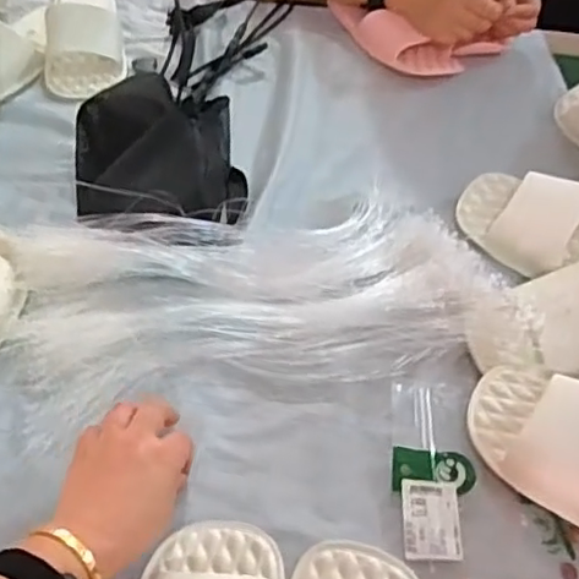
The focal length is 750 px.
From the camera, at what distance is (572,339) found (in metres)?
0.634

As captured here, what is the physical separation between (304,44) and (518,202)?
0.358 meters

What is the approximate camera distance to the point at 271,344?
2.071ft

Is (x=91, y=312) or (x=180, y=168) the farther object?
(x=180, y=168)

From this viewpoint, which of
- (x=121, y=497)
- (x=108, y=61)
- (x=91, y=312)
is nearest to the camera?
(x=121, y=497)

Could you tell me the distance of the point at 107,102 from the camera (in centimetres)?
76.7

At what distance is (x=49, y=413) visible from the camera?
22.86 inches

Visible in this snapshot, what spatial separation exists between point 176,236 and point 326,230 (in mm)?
150

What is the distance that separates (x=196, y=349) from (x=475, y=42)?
1.916 ft

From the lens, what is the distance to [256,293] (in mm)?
688

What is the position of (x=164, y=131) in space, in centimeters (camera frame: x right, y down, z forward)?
(-12.2, -15.4, 72.3)

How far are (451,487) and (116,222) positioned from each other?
357mm

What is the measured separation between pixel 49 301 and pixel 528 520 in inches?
16.36

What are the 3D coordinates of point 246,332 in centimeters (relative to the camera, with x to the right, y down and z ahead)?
(-3.7, 3.7, 63.5)

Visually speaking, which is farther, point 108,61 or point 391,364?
point 108,61

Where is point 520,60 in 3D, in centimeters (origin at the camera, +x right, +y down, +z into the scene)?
(28.8, -28.7, 96.7)

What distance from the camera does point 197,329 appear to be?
2.072 feet

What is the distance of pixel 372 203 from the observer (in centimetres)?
75.3

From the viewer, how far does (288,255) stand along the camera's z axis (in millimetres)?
707

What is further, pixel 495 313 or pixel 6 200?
pixel 6 200

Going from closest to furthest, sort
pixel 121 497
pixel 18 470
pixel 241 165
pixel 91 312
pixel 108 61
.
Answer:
pixel 121 497
pixel 18 470
pixel 91 312
pixel 241 165
pixel 108 61

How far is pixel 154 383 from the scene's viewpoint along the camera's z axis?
23.78 inches

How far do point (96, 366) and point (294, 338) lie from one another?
0.167m
